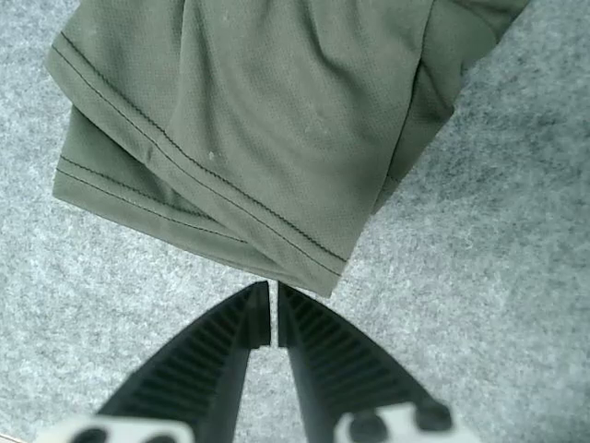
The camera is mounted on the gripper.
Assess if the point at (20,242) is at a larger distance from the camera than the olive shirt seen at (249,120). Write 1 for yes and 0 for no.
1
